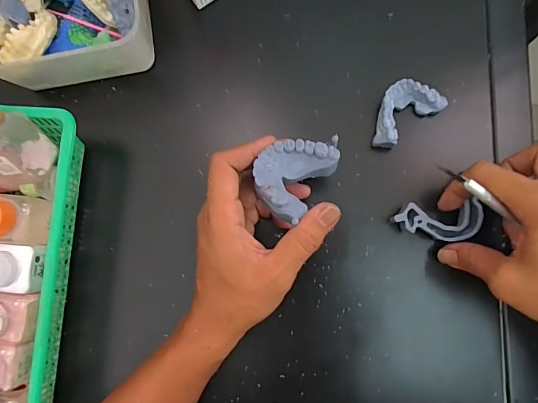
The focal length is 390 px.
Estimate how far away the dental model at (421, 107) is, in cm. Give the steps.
Edges: (371, 145), (440, 94)
Real size ≈ 7.6 cm
Size in the image = sqrt((440 - 371)^2 + (145 - 94)^2) = 86 px
Depth = focal length * real size / size in the image = 390 * 7.6 / 86 = 34.5 cm
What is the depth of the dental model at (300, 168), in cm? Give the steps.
Edges: (289, 138), (289, 227)
Real size ≈ 6.9 cm
Size in the image = 227 - 138 = 89 px
Depth = focal length * real size / size in the image = 390 * 6.9 / 89 = 30.2 cm
